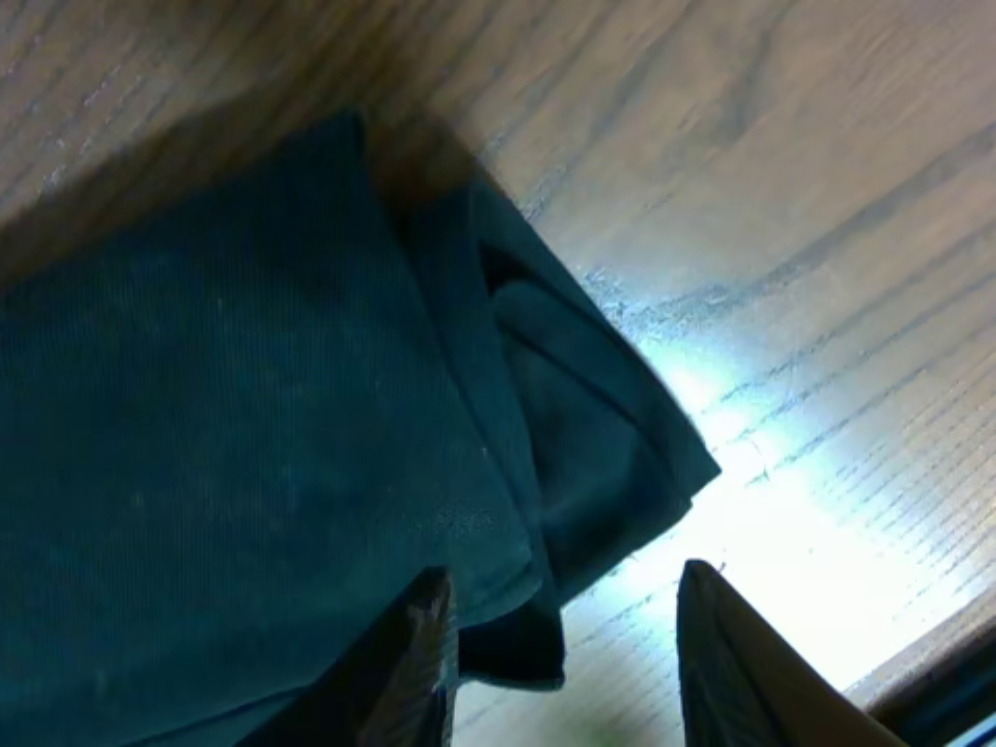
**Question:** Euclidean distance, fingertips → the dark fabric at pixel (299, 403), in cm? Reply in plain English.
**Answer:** The distance from the fingertips to the dark fabric at pixel (299, 403) is 9.2 cm.

